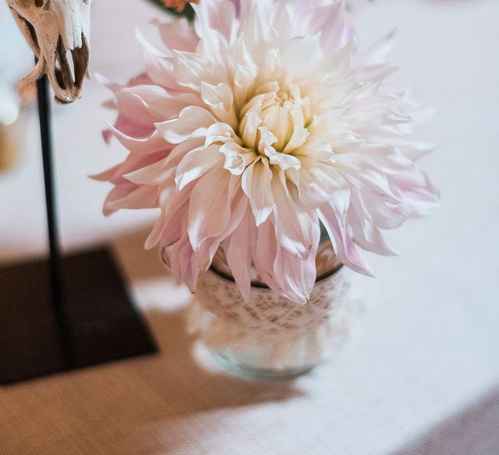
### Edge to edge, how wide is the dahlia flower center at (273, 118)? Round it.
3 centimetres.

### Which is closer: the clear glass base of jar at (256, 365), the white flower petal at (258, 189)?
The white flower petal.

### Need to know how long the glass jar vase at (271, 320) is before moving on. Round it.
8 centimetres.

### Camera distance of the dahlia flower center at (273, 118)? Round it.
40 centimetres.

